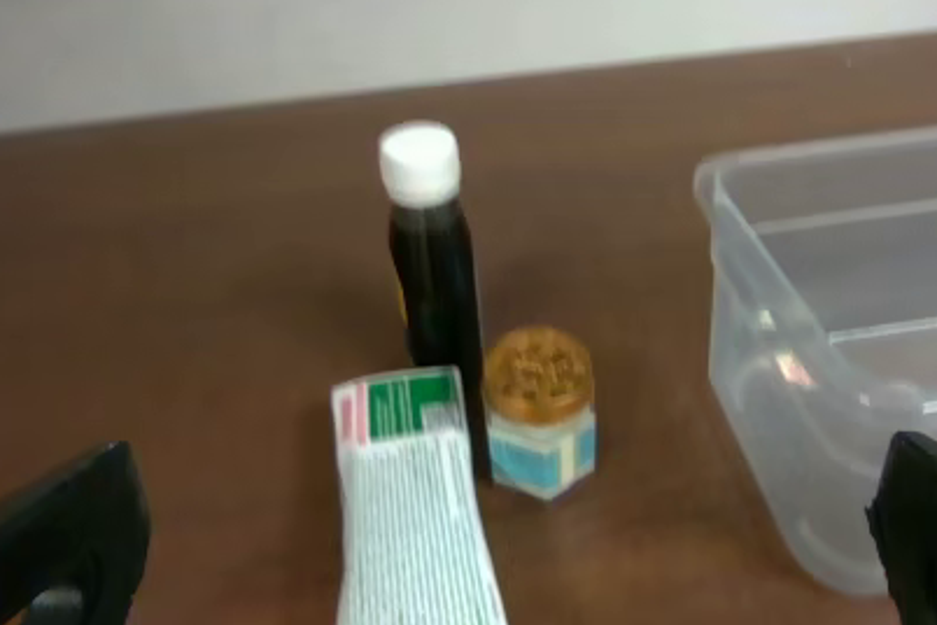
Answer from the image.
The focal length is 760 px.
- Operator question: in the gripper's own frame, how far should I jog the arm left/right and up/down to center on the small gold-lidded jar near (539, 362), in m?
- 0.009 m right, 0.096 m down
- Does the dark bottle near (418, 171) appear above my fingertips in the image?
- yes
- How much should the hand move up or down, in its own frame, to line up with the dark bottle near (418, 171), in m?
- 0.038 m down
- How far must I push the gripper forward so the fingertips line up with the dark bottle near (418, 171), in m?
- ~0.187 m
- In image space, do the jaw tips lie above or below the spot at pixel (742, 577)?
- above
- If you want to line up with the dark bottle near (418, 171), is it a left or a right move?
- left
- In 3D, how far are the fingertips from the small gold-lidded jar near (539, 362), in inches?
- ~7.0 in
